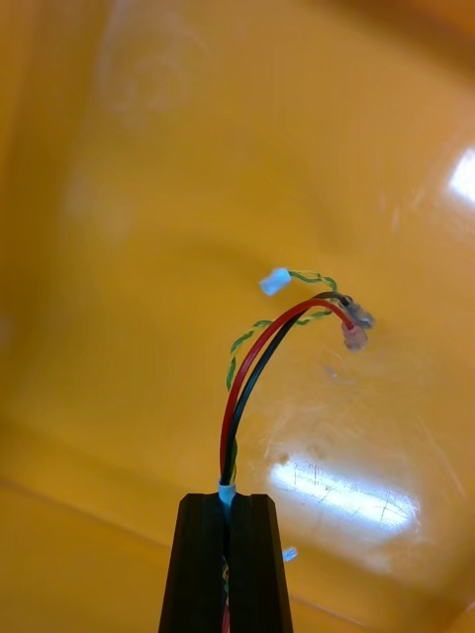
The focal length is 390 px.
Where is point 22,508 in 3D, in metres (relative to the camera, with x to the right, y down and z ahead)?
(-0.110, 0.103, 0.206)

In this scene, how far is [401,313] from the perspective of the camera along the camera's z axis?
0.160 metres

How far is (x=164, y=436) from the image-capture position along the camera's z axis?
0.191m

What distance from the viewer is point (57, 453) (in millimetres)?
201

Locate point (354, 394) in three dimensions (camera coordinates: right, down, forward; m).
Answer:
(0.056, 0.035, 0.175)

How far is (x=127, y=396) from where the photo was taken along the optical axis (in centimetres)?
18.5

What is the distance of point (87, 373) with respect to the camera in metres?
0.182

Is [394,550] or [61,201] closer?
[61,201]

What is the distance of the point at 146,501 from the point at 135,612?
0.051m

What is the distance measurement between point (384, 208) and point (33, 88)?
0.450ft

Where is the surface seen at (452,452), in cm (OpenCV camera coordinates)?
(10.5, 6.4, 18.2)

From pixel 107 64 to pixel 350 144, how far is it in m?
0.091

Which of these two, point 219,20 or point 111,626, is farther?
point 111,626

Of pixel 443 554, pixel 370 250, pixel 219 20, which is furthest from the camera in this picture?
pixel 443 554

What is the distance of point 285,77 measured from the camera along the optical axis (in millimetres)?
134

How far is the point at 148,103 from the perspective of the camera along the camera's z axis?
140mm

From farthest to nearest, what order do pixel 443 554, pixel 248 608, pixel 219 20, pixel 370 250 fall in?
pixel 443 554, pixel 370 250, pixel 219 20, pixel 248 608

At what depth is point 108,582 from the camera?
19.9 centimetres

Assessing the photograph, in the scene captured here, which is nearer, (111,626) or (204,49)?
(204,49)

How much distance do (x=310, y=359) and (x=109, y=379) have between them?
0.093 m

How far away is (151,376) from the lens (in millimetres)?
180

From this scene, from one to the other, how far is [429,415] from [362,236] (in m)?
0.089
